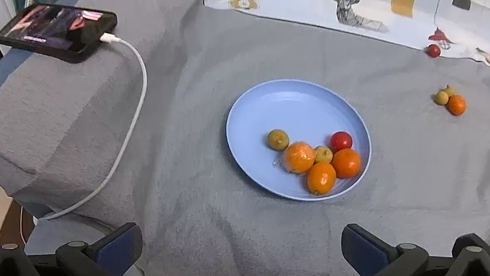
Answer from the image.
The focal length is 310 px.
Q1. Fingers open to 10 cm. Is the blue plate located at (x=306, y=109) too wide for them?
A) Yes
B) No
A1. A

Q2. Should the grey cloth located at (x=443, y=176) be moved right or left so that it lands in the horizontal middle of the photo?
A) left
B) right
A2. A

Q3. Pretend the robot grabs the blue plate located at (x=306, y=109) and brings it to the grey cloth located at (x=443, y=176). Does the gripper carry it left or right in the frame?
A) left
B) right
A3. B

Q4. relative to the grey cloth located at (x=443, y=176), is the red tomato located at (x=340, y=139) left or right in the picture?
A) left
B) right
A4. A

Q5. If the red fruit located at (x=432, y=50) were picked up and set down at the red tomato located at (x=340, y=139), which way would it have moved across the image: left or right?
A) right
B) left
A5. B

